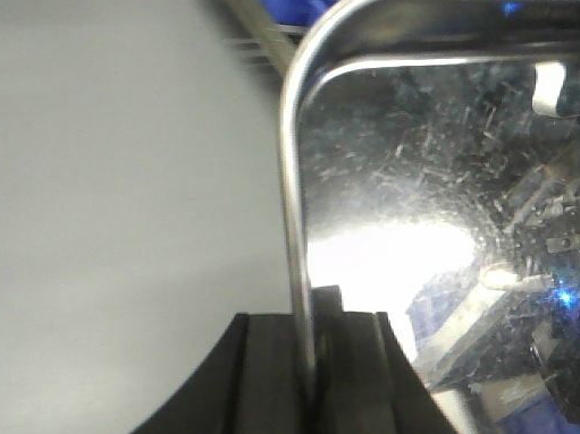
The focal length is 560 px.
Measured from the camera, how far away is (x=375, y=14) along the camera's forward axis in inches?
6.20

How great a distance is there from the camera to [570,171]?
20.6cm

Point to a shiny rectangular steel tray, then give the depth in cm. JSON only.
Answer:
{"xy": [462, 224], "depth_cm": 18.4}

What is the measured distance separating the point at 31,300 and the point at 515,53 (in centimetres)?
118.9

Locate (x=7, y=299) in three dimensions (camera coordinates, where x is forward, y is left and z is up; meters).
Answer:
(1.348, 0.656, -0.191)

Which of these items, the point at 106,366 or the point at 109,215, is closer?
the point at 106,366

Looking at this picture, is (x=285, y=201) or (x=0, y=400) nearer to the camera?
(x=285, y=201)

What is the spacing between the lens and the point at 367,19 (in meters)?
0.161

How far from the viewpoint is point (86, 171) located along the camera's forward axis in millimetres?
1576

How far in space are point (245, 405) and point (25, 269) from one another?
1.475 m

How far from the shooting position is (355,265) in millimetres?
178

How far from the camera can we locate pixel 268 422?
90 millimetres

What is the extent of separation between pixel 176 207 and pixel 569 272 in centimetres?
144.1

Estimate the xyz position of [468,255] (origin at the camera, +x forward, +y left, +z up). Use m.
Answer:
(0.185, -0.058, -0.013)

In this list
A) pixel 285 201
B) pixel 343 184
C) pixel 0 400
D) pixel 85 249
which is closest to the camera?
pixel 285 201

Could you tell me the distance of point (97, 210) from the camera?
1.473m

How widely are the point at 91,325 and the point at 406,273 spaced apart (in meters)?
1.078

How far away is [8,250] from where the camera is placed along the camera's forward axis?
1454 mm
